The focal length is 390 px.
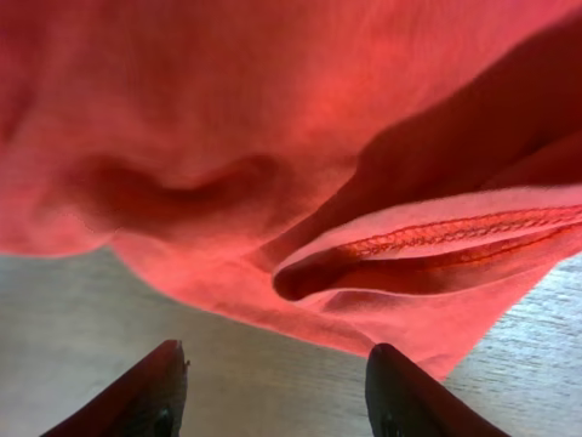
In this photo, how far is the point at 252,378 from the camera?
0.18 m

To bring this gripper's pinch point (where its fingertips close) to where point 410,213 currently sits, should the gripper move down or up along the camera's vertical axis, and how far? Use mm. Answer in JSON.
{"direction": "up", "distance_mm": 36}

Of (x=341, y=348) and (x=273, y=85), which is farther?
(x=341, y=348)

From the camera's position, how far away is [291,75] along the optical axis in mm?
120

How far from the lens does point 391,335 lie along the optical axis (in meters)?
0.15

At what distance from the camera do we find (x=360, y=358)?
0.17m

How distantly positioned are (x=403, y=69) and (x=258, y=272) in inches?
3.32

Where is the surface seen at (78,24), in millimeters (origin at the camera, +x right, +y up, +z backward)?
(-67, 61, -121)

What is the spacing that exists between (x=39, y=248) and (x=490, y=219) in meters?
0.17

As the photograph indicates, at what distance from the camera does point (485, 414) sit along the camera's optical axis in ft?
0.56

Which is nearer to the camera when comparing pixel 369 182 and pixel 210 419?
pixel 369 182

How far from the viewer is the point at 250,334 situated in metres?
0.17

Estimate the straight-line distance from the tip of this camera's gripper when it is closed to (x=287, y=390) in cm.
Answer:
9.4

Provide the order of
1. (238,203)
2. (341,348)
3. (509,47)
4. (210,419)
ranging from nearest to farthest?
(509,47) → (238,203) → (341,348) → (210,419)

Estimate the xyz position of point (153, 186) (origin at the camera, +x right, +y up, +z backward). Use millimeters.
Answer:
(-50, 12, -142)

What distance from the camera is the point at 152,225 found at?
0.14 metres

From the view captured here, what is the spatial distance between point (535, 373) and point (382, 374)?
0.11 m

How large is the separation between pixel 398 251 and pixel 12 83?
0.14 m

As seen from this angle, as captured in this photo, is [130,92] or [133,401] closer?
[133,401]

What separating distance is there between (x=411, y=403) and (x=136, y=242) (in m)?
0.11

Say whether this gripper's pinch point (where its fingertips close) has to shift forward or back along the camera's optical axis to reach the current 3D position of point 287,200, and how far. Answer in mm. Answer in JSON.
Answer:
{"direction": "forward", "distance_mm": 42}

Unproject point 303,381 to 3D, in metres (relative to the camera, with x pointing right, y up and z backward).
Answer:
(0.005, -0.072, -0.175)

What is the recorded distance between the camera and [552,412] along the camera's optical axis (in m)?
0.17

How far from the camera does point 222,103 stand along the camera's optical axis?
0.414 ft

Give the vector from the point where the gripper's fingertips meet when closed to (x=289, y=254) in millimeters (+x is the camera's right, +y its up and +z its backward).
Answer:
(3, 22, -49)

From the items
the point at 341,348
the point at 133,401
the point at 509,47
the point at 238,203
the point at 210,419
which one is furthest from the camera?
the point at 210,419

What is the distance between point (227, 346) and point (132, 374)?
0.338 feet
